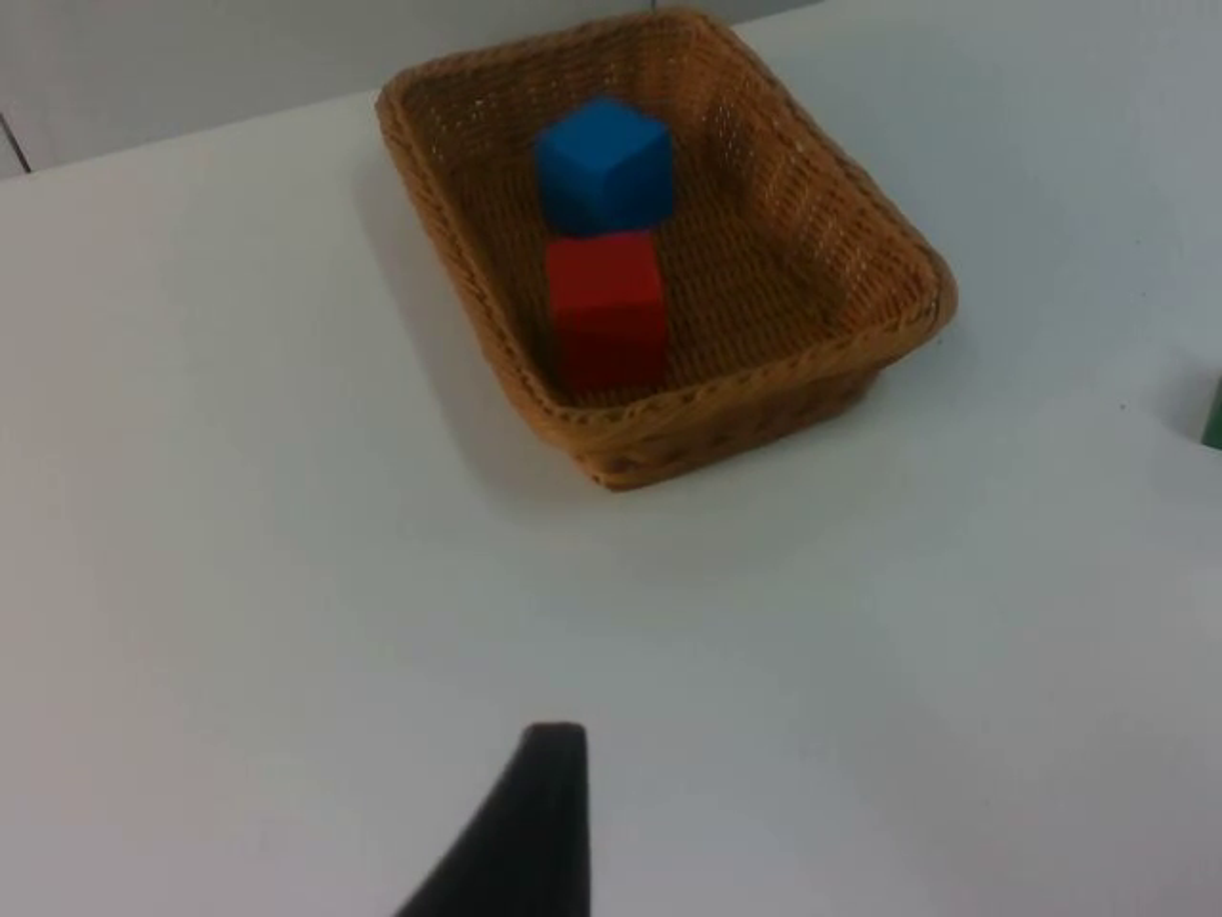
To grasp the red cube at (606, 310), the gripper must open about 2.0 inches.
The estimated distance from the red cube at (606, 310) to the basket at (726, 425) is 2.9 inches.
